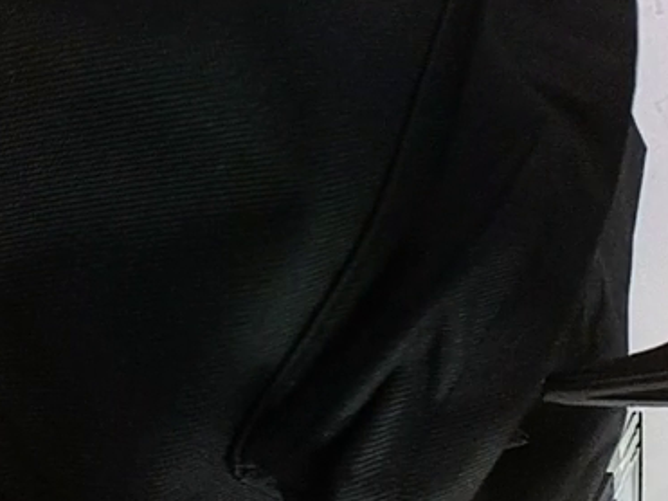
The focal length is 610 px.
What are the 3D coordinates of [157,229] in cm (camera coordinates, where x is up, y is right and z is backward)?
(0.3, -2.9, -10.0)

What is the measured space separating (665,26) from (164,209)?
22.37 inches

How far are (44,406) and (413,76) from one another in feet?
0.334

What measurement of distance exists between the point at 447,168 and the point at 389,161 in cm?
1.6

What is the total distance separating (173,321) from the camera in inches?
3.99

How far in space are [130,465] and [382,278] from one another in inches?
2.32

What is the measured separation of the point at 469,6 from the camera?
14.7 centimetres

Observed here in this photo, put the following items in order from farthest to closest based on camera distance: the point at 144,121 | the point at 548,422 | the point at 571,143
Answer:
the point at 548,422, the point at 571,143, the point at 144,121

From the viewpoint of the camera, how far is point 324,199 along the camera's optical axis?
0.114m

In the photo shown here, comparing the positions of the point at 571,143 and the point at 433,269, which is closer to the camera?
the point at 433,269

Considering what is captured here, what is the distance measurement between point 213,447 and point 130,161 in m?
0.052

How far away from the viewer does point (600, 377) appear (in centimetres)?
15.8

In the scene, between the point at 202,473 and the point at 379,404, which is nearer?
the point at 202,473

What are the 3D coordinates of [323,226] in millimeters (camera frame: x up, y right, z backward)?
(5, -2, -114)

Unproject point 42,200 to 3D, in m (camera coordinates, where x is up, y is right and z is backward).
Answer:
(0.008, -0.046, -0.089)

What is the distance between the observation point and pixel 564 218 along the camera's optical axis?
0.146 meters

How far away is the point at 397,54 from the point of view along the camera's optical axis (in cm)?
13.2

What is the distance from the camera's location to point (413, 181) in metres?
0.127

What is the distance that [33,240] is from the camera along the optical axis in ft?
0.296

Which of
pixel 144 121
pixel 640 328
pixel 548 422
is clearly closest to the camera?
pixel 144 121

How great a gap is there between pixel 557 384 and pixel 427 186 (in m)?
0.074

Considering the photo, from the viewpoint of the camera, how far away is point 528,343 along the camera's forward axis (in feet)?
0.441

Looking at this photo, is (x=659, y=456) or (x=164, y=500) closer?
(x=164, y=500)
